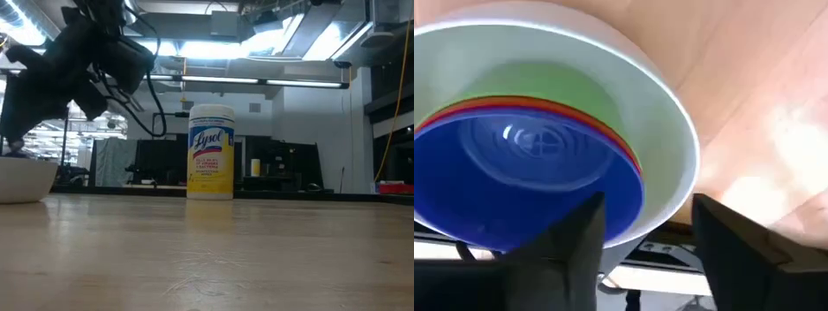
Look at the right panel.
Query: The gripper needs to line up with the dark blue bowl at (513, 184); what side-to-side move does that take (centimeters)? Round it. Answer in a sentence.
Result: To be in line with the dark blue bowl at (513, 184), the fingertips should slide 7 cm to the left.
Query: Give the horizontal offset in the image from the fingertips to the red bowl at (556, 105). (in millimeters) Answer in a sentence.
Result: Laterally, the red bowl at (556, 105) lies away from the gripper tips by 36 mm to the left.
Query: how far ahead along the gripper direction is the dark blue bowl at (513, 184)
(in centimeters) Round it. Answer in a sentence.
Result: Along the gripper's pointing direction, the dark blue bowl at (513, 184) lies ahead of the fingertips by 6 cm.
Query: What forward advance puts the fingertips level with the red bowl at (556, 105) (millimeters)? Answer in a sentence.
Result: Moving straight along its axis, the tool tip reaches the level of the red bowl at (556, 105) after 17 mm.
